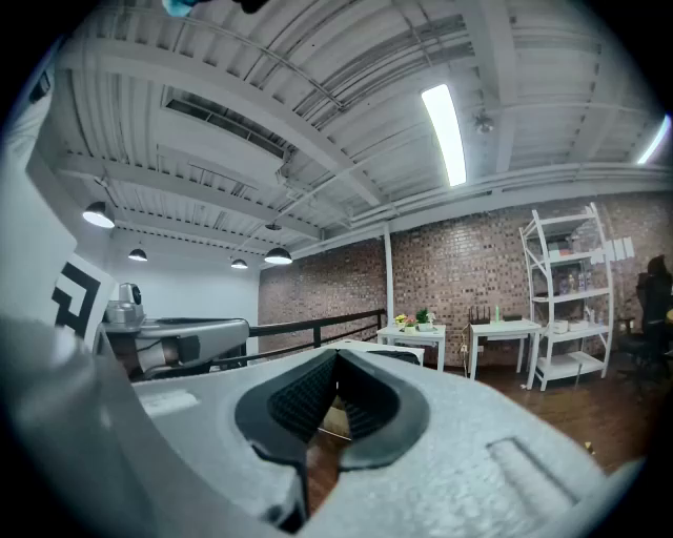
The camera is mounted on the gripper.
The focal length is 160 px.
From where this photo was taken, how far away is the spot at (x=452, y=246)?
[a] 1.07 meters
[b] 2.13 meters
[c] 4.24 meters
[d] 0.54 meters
[b] 2.13 meters
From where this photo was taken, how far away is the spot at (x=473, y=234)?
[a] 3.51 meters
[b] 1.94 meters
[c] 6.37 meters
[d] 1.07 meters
[b] 1.94 meters
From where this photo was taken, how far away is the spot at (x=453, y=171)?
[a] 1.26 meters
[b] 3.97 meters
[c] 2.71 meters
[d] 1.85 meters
[a] 1.26 meters
